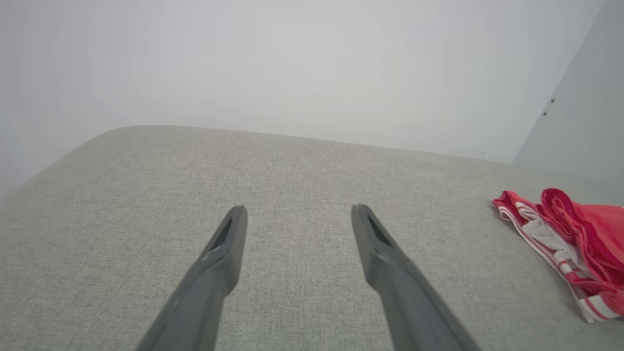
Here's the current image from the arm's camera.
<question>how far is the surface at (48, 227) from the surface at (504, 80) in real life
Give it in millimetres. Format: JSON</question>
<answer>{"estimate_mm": 904}</answer>
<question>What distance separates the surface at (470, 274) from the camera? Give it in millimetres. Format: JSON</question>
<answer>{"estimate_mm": 258}</answer>
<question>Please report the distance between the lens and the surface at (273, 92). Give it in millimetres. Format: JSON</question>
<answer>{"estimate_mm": 616}</answer>
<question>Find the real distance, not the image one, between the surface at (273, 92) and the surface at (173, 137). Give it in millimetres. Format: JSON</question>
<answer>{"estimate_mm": 264}</answer>
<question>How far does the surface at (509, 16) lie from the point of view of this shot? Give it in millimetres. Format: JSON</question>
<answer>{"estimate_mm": 581}</answer>
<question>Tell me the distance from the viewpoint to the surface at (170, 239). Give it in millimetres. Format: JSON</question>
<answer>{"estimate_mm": 243}</answer>
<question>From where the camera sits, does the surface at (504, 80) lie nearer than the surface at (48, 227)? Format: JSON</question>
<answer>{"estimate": false}</answer>
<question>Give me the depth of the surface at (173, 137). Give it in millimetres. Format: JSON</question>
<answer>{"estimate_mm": 440}</answer>
